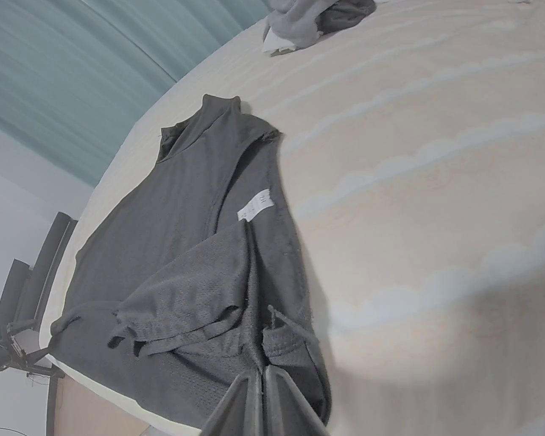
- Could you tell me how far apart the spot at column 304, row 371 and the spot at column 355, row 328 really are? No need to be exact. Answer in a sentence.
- It's about 0.03 m.
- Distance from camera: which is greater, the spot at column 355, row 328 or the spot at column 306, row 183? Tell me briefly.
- The spot at column 306, row 183, by depth.
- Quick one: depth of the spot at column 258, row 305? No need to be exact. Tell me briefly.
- 0.11 m or so.
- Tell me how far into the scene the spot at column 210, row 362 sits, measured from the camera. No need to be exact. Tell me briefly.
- Close to 0.11 m.
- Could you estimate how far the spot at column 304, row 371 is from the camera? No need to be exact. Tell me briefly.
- Approximately 0.08 m.
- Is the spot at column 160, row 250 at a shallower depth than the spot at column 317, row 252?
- No
